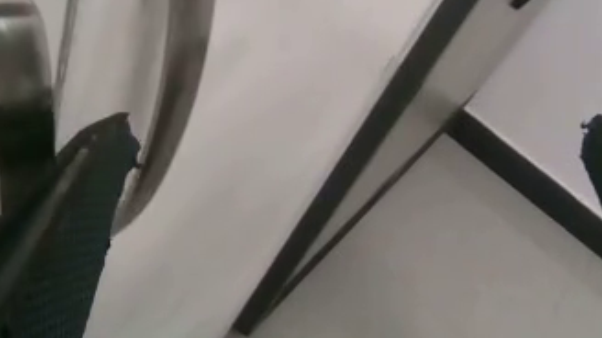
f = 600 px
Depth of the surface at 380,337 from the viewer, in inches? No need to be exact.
36 inches.

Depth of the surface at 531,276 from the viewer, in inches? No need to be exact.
45 inches.

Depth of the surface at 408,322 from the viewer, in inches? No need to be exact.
37 inches.

